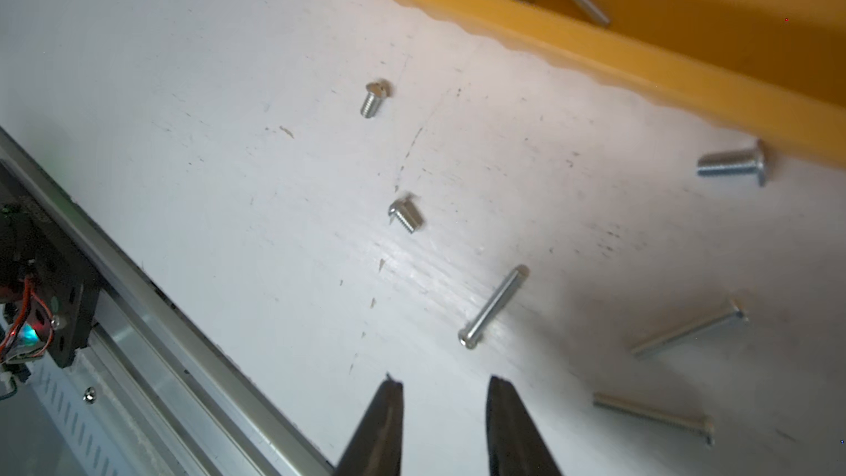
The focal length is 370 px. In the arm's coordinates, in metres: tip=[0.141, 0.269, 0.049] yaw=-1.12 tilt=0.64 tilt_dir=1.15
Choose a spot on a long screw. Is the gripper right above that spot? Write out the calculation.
Long screw: at (470, 335)
Spot straight below the gripper: (492, 338)
Offset right in the image ≈ -0.008 m
Offset up in the image ≈ -0.001 m
Image right, in the arm's axes = (cos(yaw), sin(yaw)) = (cos(-1.12), sin(-1.12)) = (0.436, -0.900)
Image up, in the arm's axes = (-sin(yaw), cos(yaw)) = (0.900, 0.436)
Move = offset right × image right + offset up × image up = -0.008 × (0.436, -0.900) + (-0.001) × (0.900, 0.436) = (-0.004, 0.007) m
Target = tip + move = (0.141, 0.269) + (-0.004, 0.007) = (0.137, 0.276) m
Distance to move = √((-0.004)² + 0.007²) = 0.008 m
Lined up (within 0.02 m)? 0.008 < 0.02, so yes
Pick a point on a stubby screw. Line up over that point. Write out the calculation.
Stubby screw: at (403, 209)
Spot straight below the gripper: (492, 338)
Offset right in the image ≈ -0.037 m
Offset up in the image ≈ 0.042 m
Image right, in the arm's axes = (cos(yaw), sin(yaw)) = (cos(-1.12), sin(-1.12)) = (0.436, -0.900)
Image up, in the arm's axes = (-sin(yaw), cos(yaw)) = (0.900, 0.436)
Move = offset right × image right + offset up × image up = -0.037 × (0.436, -0.900) + 0.042 × (0.900, 0.436) = (0.022, 0.052) m
Target = tip + move = (0.141, 0.269) + (0.022, 0.052) = (0.163, 0.321) m
Distance to move = √(0.022² + 0.052²) = 0.056 m
Already lined up (within 0.02 m)? 0.056 ≥ 0.02, so no
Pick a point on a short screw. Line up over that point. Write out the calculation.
Short screw: at (730, 163)
Spot straight below the gripper: (492, 338)
Offset right in the image ≈ 0.070 m
Offset up in the image ≈ 0.057 m
Image right, in the arm's axes = (cos(yaw), sin(yaw)) = (cos(-1.12), sin(-1.12)) = (0.436, -0.900)
Image up, in the arm's axes = (-sin(yaw), cos(yaw)) = (0.900, 0.436)
Move = offset right × image right + offset up × image up = 0.070 × (0.436, -0.900) + 0.057 × (0.900, 0.436) = (0.082, -0.038) m
Target = tip + move = (0.141, 0.269) + (0.082, -0.038) = (0.223, 0.231) m
Distance to move = √(0.082² + (-0.038)²) = 0.090 m
Already lined up (within 0.02 m)? 0.090 ≥ 0.02, so no
